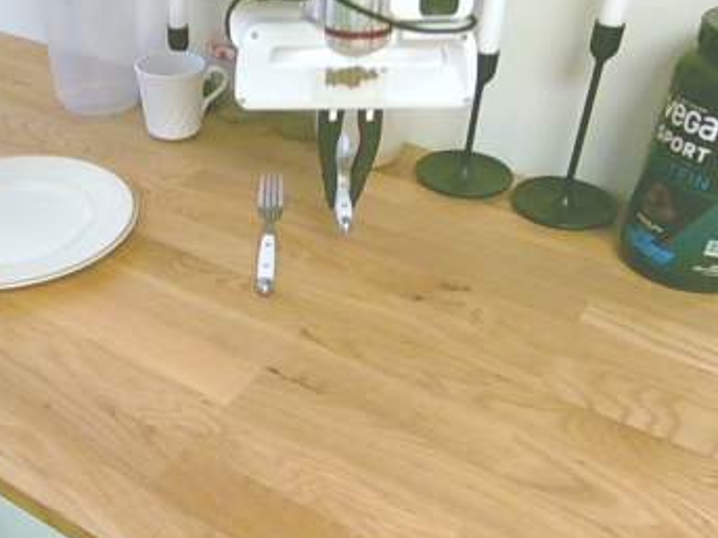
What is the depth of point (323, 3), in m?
0.61
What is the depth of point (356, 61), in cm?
65.7
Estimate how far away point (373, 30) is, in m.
0.63
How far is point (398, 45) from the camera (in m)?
0.65
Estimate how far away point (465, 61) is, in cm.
65.0
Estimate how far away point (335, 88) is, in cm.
67.1
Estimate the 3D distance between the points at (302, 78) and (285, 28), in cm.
4.3
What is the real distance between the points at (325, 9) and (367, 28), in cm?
3.6
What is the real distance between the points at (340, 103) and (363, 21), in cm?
8.1
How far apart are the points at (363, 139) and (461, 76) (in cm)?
9.5
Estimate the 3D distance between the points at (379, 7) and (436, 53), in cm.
7.2
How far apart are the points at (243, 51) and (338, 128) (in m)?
0.11
